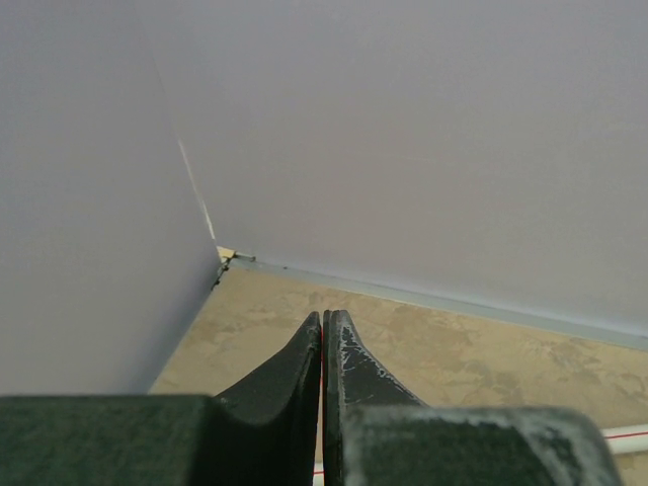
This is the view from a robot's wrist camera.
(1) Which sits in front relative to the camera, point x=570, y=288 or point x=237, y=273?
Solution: point x=570, y=288
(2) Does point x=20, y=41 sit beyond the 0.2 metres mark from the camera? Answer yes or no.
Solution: yes
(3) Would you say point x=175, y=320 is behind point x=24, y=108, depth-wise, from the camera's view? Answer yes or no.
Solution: yes
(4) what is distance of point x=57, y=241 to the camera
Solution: about 0.432 metres
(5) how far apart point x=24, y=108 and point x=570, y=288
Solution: about 0.610 metres
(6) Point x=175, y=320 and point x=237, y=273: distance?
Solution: about 0.112 metres
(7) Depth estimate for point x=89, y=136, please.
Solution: about 0.447 metres
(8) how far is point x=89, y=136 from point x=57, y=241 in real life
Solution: about 0.108 metres
